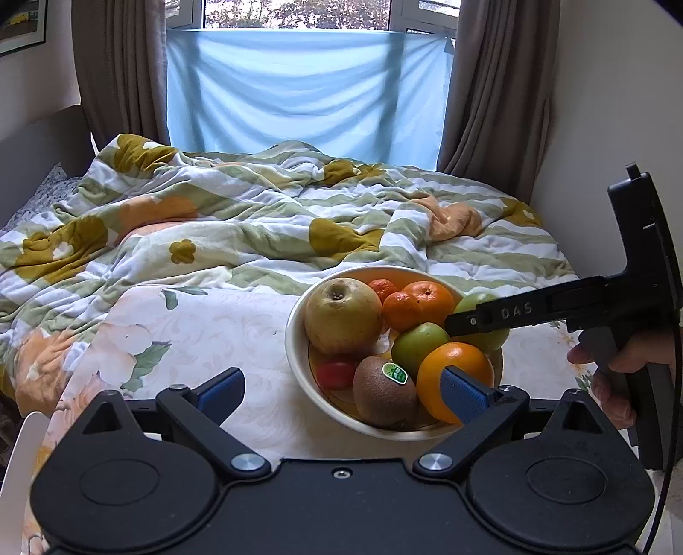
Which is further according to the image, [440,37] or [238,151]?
[238,151]

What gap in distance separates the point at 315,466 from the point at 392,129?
151.0 centimetres

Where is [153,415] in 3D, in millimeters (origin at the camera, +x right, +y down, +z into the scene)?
(-61, 38, 84)

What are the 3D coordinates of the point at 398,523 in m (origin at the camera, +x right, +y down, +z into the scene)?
(0.010, 0.039, 0.045)

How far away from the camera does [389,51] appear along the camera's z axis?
1059 mm

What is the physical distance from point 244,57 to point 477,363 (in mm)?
1496

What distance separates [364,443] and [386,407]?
0.151 ft

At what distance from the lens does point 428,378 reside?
0.209 metres

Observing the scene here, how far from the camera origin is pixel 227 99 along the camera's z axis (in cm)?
119.1

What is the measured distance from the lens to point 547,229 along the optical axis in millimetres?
1085

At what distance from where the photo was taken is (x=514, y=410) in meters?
0.080

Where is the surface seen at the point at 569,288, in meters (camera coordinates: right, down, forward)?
(0.122, -0.005, 0.140)

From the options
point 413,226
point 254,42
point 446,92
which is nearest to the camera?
point 413,226

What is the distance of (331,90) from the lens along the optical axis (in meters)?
1.189

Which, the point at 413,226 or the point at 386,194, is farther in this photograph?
the point at 386,194

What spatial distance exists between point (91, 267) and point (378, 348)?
31.25 inches

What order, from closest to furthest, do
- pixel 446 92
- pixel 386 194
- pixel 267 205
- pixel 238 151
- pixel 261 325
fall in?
pixel 261 325
pixel 267 205
pixel 386 194
pixel 446 92
pixel 238 151

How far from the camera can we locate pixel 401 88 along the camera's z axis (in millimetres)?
1175

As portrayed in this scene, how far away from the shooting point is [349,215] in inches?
33.96

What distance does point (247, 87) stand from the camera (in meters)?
1.160

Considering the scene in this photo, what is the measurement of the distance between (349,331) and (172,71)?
1.550m

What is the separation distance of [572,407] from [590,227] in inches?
43.40

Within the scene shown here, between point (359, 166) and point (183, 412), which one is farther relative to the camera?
point (359, 166)
